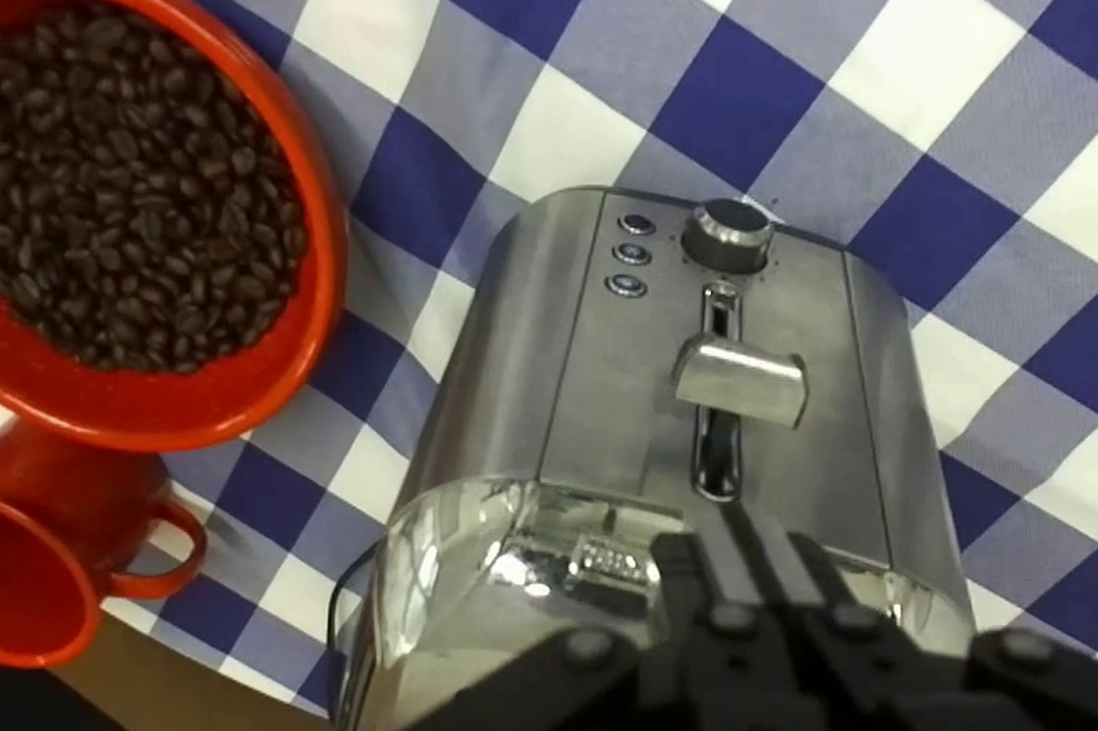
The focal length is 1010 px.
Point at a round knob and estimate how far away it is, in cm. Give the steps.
Pixel: (726, 236)
Edge pixels: (686, 226), (768, 245)
Span in pixels = sqrt((768 - 686)^2 + (245 - 226)^2) = 84 px
Actual span ≈ 2.5 cm
Distance from the camera = focal length * actual span / span in pixels = 1010 * 2.5 / 84 = 30.1 cm
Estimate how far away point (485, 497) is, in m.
0.234
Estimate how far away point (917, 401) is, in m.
0.294
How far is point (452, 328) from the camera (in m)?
0.395
